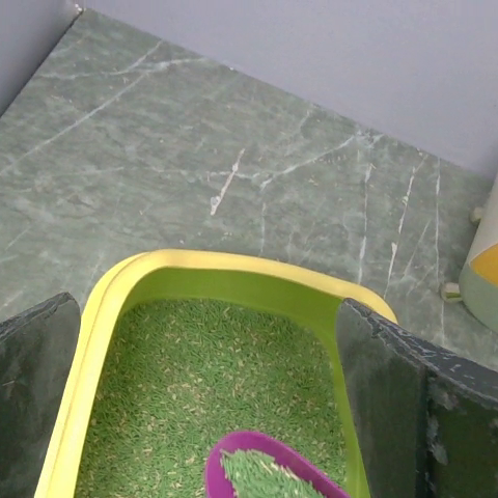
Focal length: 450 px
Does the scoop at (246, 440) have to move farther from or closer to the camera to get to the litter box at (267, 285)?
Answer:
Farther
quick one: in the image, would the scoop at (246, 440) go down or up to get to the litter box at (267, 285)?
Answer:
Up
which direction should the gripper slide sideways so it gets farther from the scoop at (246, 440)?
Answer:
Left
